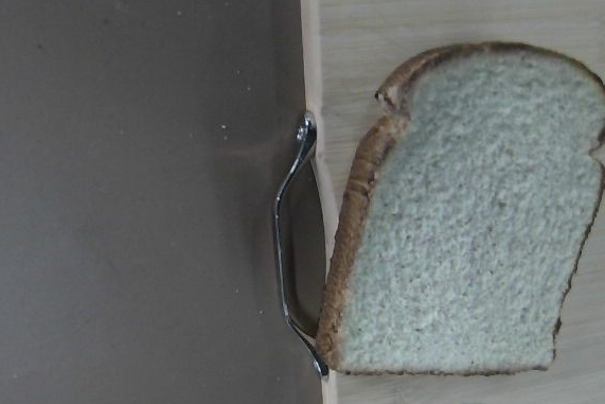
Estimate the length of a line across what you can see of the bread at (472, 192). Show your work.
True size ~ 13.1 cm
Edges: (435, 372), (504, 43)
Size in pixels = sqrt((504 - 435)**2 + (372 - 43)**2) = 336 px
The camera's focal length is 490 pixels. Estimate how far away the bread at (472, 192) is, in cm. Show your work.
Distance = focal length * true size / size in pixels = 490 * 13.1 / 336 = 19.1 cm
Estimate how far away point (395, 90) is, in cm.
17.6
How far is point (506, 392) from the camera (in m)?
0.241
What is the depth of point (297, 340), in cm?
22.6
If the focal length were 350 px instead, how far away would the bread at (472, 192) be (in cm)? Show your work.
Distance = focal length * true size / size in pixels = 350 * 13.1 / 336 = 13.6 cm
